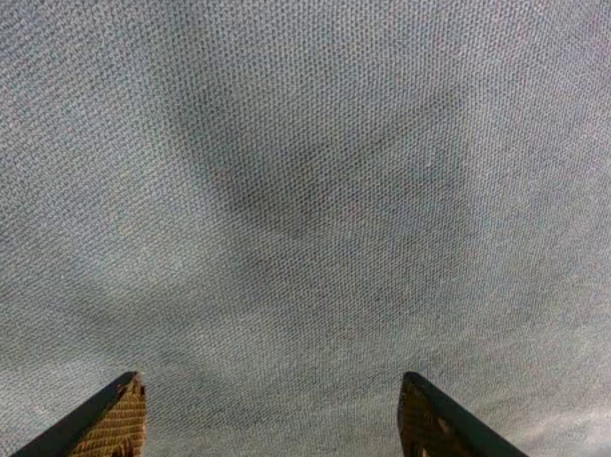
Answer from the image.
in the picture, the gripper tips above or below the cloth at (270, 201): Below.
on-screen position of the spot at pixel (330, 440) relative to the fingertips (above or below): Below.
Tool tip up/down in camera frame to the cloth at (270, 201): Up.
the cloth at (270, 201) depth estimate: 10.5 cm.
